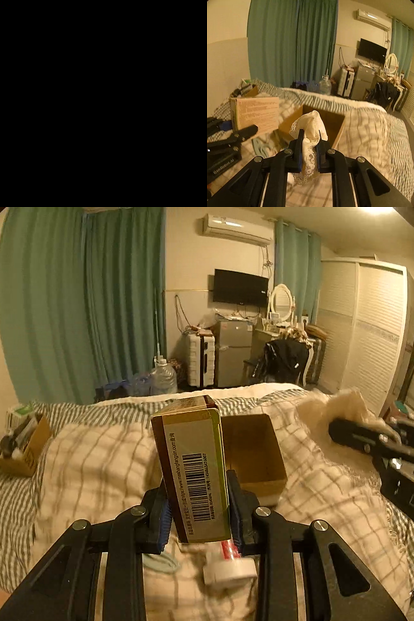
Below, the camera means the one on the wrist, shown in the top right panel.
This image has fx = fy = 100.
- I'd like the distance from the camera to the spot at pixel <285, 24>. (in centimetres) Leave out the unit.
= 120.7
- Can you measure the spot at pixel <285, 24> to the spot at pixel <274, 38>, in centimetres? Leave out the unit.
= 44.1
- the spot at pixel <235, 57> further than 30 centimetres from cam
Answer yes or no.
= yes
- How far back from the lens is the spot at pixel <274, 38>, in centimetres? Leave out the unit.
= 109.5
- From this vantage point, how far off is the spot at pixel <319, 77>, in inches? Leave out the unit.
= 85.1
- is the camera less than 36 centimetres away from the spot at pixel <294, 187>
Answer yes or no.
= yes
